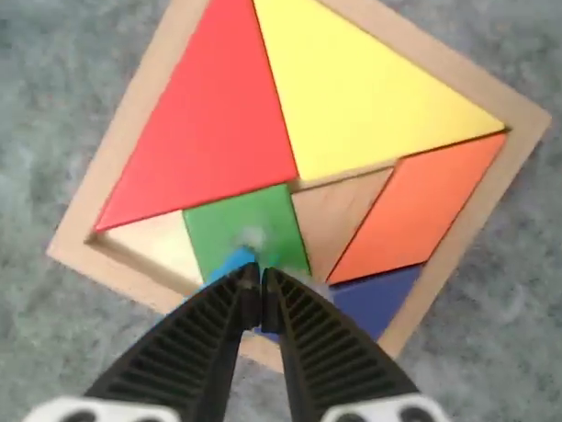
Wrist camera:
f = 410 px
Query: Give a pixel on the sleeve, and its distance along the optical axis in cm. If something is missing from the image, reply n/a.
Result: n/a
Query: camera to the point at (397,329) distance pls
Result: 14.7 cm
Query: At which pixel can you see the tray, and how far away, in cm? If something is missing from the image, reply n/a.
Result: (129,128), 13.2 cm
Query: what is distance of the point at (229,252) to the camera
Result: 13.9 cm
